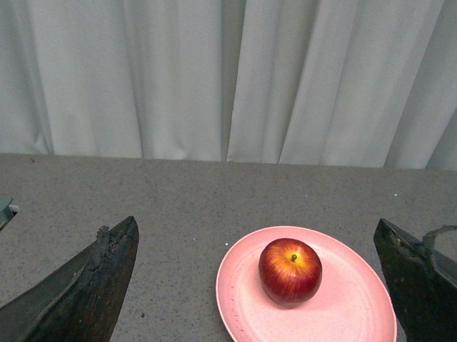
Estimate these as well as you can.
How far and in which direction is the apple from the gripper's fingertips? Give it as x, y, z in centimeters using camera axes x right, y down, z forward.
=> 6.4, 9.0, 24.3
